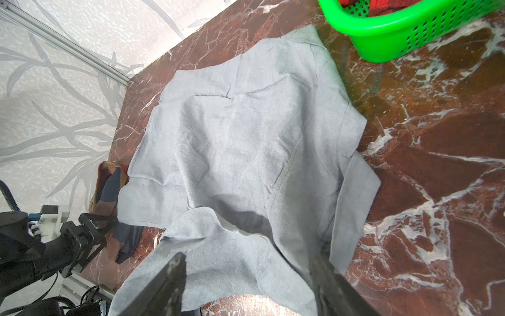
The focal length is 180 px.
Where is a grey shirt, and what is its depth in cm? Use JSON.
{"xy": [250, 173], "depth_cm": 30.0}
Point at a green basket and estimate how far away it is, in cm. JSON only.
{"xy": [384, 29], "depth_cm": 16.7}
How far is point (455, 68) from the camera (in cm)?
20.4
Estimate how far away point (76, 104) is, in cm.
68.1
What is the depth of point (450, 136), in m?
0.191
